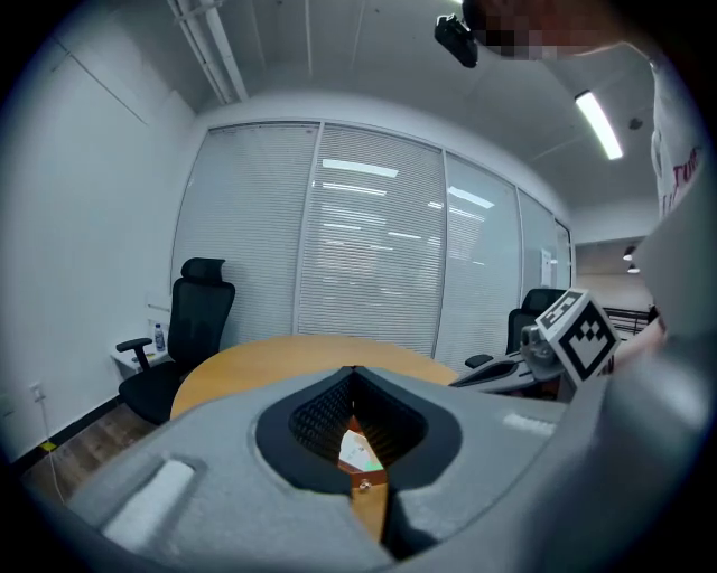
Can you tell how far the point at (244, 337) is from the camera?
Around 107.6 centimeters.
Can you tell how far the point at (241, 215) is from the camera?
Around 105.2 centimeters.
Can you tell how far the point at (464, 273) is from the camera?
Around 131.4 centimeters.
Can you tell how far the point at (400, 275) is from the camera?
Around 123.0 centimeters.
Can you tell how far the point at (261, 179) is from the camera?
Around 106.7 centimeters.
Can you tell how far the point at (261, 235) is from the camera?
Around 108.3 centimeters.
